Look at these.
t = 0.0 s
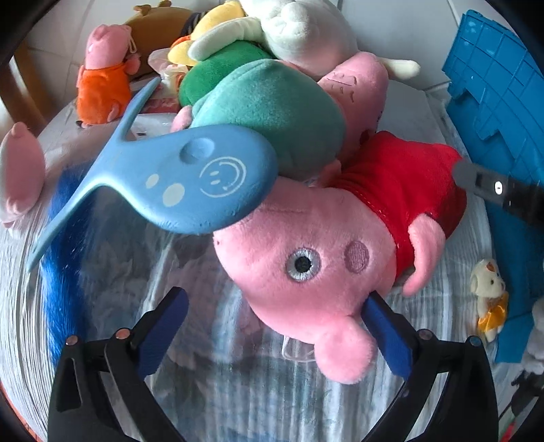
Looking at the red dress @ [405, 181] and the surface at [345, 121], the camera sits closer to the red dress @ [405, 181].
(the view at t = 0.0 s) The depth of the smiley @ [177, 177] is 0.072 m.
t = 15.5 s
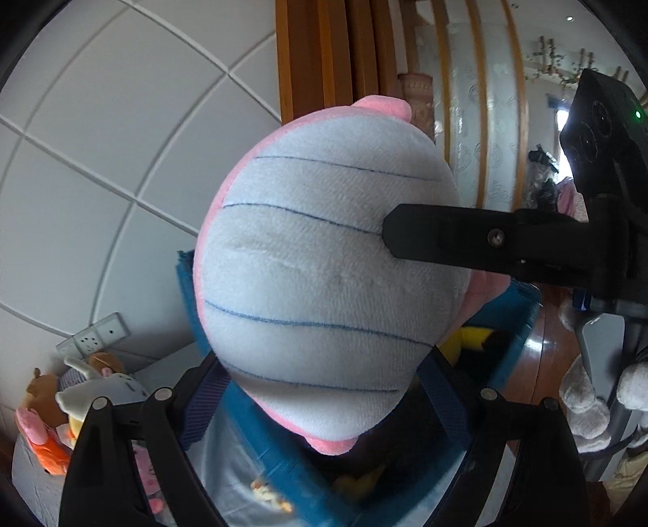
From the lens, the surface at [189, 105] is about 0.456 m away.
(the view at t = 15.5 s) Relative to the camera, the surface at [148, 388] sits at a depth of 0.486 m.
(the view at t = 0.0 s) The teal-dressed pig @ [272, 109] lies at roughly 0.081 m from the camera.
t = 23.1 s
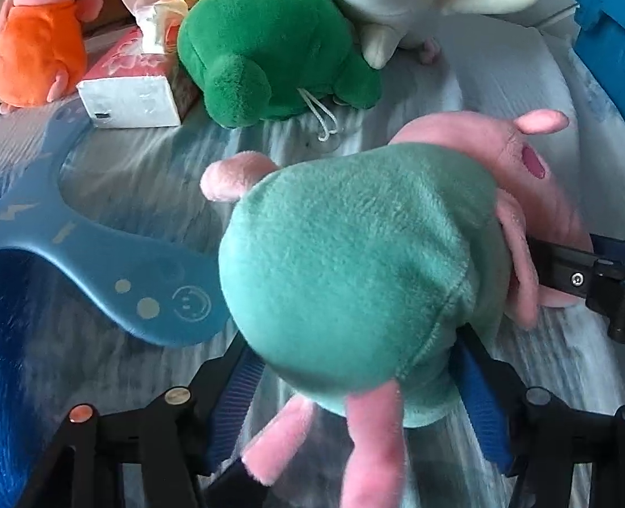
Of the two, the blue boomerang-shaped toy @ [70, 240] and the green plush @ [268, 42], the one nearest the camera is the blue boomerang-shaped toy.
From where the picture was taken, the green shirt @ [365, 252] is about 0.091 m away.
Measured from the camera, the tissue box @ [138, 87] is 0.190 m away.
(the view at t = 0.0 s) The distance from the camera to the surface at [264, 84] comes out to 0.079 m.
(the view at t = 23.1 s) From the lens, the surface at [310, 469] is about 0.125 m away.
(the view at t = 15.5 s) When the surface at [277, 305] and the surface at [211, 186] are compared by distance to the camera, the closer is the surface at [277, 305].
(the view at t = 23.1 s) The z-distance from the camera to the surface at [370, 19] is 0.201 m.
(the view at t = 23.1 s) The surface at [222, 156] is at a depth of 0.209 m.
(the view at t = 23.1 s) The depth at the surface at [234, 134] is 0.220 m.
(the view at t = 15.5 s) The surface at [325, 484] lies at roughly 0.126 m from the camera.
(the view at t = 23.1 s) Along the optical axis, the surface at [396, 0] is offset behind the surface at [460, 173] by 0.062 m.
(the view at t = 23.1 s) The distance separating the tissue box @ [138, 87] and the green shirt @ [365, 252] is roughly 0.196 m.
